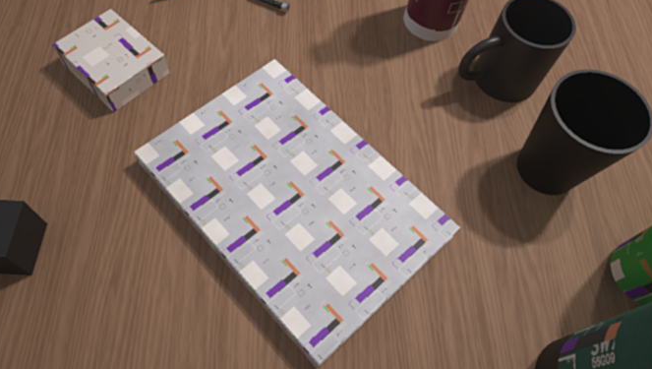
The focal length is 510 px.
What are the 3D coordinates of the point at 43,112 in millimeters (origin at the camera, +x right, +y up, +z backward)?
(-278, 71, -493)

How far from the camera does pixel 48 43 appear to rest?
53.2 centimetres

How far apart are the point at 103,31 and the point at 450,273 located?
41.0 centimetres

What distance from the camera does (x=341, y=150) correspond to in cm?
47.4

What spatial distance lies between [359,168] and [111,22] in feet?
0.972

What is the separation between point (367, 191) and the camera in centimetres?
45.7

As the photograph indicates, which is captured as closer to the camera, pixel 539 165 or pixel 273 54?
pixel 539 165

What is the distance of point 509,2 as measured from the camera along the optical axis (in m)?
0.493

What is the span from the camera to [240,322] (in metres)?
0.416

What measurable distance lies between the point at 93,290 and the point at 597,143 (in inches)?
18.23

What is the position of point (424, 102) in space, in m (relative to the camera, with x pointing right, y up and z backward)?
(0.102, 0.085, -0.533)

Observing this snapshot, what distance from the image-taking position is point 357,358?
0.411 metres

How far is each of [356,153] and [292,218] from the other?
0.089 metres

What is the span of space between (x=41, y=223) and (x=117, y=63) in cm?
16.8

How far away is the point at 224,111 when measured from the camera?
48.4 cm

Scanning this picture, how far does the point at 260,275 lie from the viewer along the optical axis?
414 millimetres

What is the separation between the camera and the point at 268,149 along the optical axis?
46.9 cm

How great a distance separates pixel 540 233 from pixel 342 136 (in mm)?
202

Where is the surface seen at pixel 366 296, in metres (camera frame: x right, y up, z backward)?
(0.032, -0.090, -0.413)
